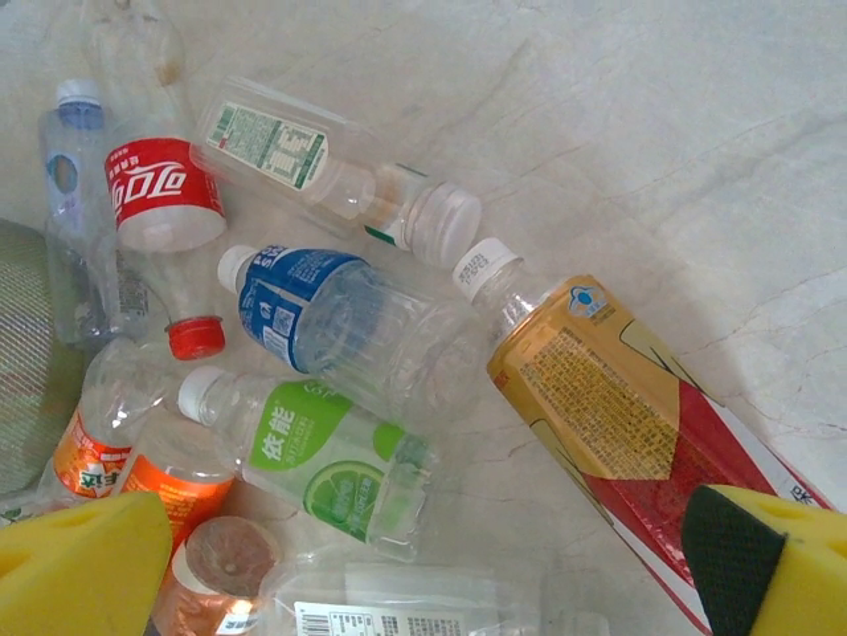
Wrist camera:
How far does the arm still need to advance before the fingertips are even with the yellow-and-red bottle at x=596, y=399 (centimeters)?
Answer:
9.7 centimeters
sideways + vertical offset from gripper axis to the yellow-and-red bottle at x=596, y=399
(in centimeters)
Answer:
6.7 centimeters right / 4.3 centimeters down
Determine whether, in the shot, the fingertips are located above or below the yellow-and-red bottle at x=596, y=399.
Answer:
below
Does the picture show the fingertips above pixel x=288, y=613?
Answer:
yes
